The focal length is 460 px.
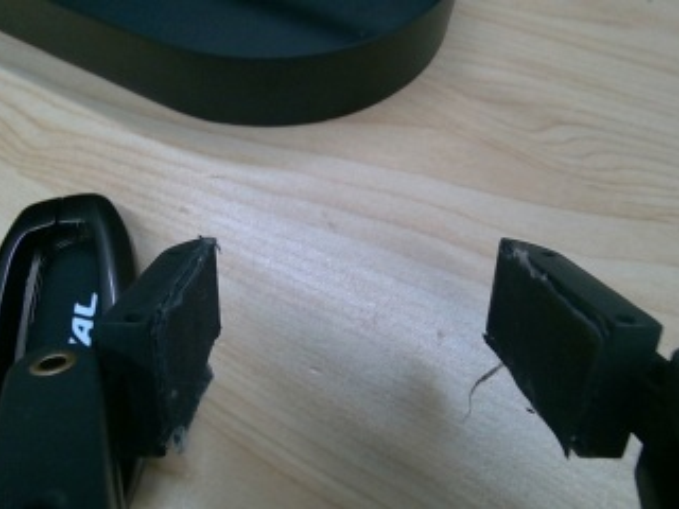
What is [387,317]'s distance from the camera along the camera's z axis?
13.3cm

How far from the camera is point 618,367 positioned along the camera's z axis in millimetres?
68

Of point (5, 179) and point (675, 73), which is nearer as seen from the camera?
point (5, 179)

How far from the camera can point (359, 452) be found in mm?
116

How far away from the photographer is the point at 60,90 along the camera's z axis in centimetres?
16.5

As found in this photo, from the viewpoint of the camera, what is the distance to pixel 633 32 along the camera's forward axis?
202 mm

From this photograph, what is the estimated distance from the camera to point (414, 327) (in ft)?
0.43

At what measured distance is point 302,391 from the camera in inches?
4.79

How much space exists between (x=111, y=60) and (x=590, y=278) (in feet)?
0.53

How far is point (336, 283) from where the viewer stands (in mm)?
137

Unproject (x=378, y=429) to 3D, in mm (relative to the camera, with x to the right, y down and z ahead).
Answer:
(10, 45, 119)

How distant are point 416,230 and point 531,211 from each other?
40 millimetres

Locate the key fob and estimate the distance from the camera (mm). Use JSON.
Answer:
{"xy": [49, 287], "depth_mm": 122}

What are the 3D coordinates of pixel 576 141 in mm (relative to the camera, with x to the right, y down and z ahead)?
(85, -41, 170)

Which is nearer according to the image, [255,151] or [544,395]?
[544,395]

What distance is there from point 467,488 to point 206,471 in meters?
0.06

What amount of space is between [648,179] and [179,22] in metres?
0.19

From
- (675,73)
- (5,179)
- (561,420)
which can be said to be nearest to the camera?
(561,420)
